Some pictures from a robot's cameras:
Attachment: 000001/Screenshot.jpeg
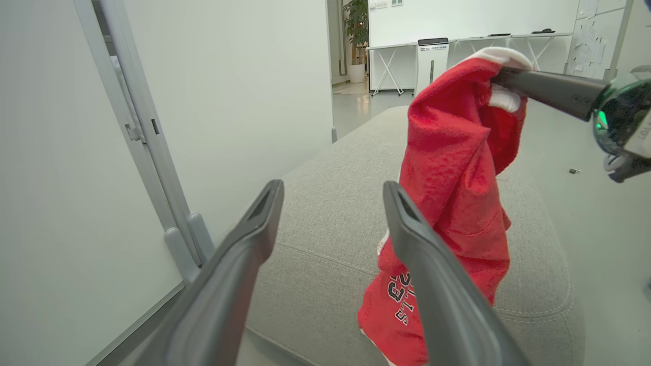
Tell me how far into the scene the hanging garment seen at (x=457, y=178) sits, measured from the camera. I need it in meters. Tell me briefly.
Maybe 0.173 m.
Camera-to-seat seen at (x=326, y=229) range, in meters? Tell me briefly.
0.388 m or so.
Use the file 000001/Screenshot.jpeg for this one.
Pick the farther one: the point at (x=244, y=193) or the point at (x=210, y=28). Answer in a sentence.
The more distant is the point at (x=244, y=193).
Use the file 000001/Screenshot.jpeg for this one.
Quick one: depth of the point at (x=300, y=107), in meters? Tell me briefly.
Looks like 1.093 m.
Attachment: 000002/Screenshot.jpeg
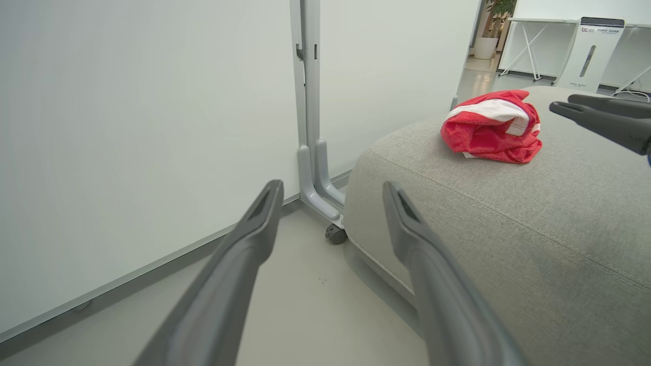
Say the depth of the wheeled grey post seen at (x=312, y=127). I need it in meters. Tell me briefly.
Depth: 0.724 m.
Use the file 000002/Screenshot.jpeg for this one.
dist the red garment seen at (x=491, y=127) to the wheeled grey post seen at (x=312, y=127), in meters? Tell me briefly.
roughly 0.458 m
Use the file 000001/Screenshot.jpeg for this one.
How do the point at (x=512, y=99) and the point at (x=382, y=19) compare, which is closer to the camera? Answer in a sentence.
The point at (x=512, y=99) is closer.
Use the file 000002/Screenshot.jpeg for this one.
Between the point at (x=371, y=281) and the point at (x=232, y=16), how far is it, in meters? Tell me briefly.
Best guess: 0.653 m.
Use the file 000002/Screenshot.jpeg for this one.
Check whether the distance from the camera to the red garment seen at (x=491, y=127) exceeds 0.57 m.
No.
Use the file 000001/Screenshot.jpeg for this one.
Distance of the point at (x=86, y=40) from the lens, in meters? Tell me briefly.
Somewhere near 0.428 m.
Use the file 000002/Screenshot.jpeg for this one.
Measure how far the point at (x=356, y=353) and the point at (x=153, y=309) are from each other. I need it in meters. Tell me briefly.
Approximately 0.447 m.
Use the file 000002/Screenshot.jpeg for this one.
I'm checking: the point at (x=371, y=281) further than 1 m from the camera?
No.
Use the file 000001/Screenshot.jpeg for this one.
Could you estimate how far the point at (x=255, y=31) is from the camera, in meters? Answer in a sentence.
It's about 0.796 m away.
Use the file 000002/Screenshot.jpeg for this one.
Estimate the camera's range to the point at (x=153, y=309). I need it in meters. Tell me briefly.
Roughly 0.533 m.
